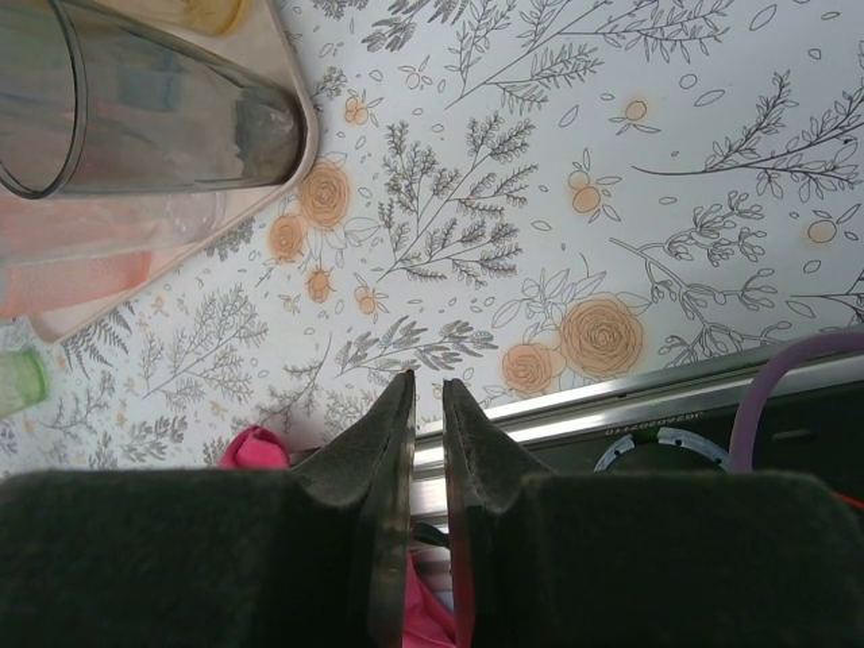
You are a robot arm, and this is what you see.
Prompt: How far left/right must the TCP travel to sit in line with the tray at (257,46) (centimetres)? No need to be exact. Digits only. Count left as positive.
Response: 11

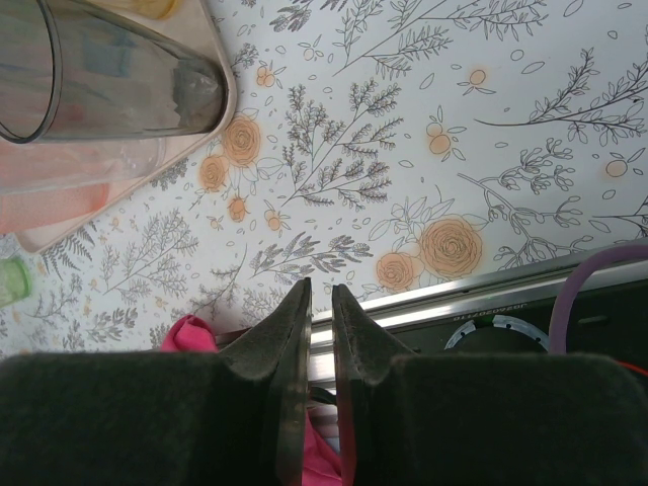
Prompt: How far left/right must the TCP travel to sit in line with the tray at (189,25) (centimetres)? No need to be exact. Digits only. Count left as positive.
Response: 11

